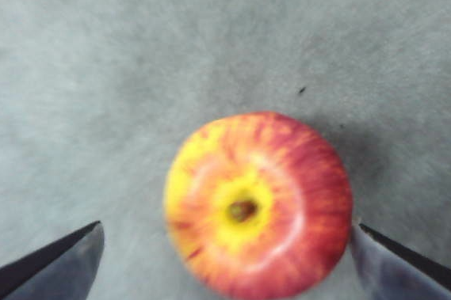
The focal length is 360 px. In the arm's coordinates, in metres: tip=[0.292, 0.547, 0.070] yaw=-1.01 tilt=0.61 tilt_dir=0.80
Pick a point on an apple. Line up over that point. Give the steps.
Apple: pixel (258, 204)
Going straight down, the gripper lands at: (231, 230)
Error right in the image ≈ 0.012 m
Error up in the image ≈ 0.009 m
Image right, in the arm's axes = (cos(yaw), sin(yaw)) = (cos(-1.01), sin(-1.01)) = (0.532, -0.847)
Image up, in the arm's axes = (-sin(yaw), cos(yaw)) = (0.847, 0.532)
Move = error right · image right + error up · image up = 0.012 · (0.532, -0.847) + 0.009 · (0.847, 0.532) = (0.014, -0.005) m
Goal = tip + move = (0.292, 0.547) + (0.014, -0.005) = (0.306, 0.542) m
Distance to move = √(0.014² + (-0.005)²) = 0.015 m
Already lined up (within 0.02 m)? 0.015 < 0.02, so yes
